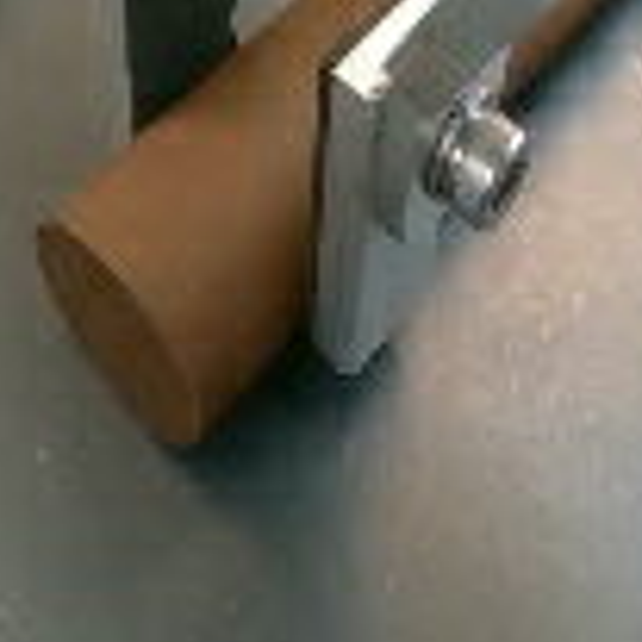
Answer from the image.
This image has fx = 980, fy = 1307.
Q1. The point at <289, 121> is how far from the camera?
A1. 15.1 centimetres

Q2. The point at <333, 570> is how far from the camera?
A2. 13.3 centimetres

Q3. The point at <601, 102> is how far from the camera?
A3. 18.2 centimetres

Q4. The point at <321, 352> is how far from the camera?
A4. 14.3 centimetres

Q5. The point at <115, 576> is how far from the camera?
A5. 12.9 centimetres

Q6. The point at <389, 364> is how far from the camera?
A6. 15.0 centimetres

